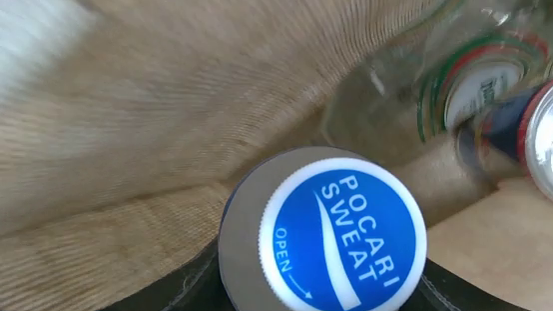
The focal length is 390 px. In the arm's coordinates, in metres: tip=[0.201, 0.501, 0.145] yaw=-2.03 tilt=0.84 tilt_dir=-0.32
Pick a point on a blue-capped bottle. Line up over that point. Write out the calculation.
Blue-capped bottle: pixel (339, 243)
Going straight down, the gripper lands at: (312, 237)
Offset right in the picture ~ 0.018 m
Offset up in the picture ~ 0.013 m
Picture right, in the arm's axes = (cos(yaw), sin(yaw)) = (cos(-2.03), sin(-2.03)) = (-0.443, -0.896)
Picture up, in the arm's axes = (-sin(yaw), cos(yaw)) = (0.896, -0.443)
Move = offset right * picture right + offset up * picture up = 0.018 * (-0.443, -0.896) + 0.013 * (0.896, -0.443) = (0.004, -0.022) m
Target = tip + move = (0.201, 0.501) + (0.004, -0.022) = (0.205, 0.479) m
Length of the move = sqrt(0.004**2 + (-0.022)**2) = 0.022 m
Lined up already (within 0.02 m)? 0.022 >= 0.02, so no
